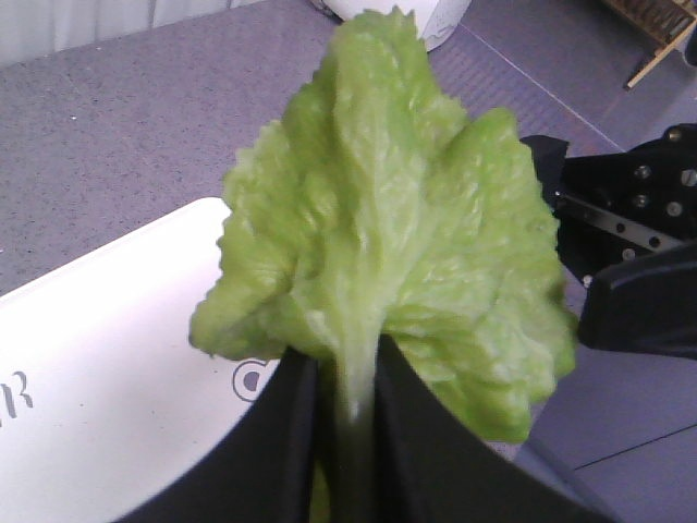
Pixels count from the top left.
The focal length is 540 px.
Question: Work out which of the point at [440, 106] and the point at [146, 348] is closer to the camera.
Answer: Closer: the point at [440, 106]

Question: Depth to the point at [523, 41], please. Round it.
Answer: It's 1.02m away.

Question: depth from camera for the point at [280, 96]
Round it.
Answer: Looks like 0.69m.

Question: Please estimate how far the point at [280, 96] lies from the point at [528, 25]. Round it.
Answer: roughly 0.64m

